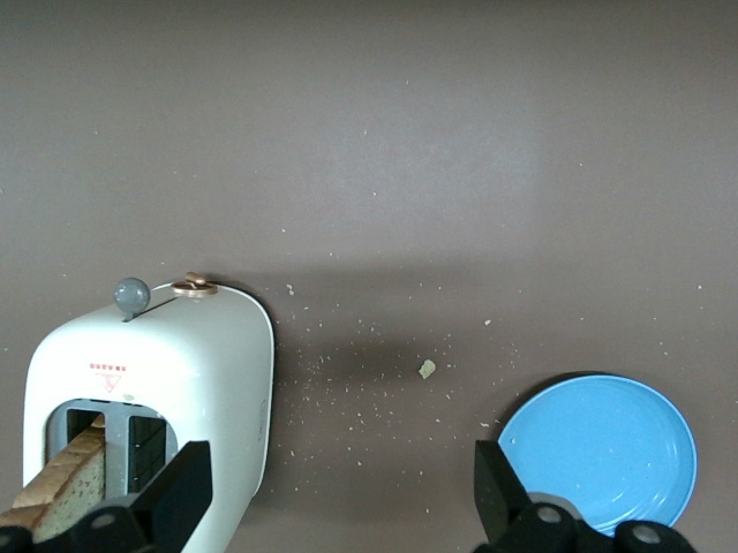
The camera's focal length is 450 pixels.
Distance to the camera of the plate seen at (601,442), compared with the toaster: farther.
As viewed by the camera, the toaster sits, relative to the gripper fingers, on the left.
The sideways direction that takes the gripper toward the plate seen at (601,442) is right.
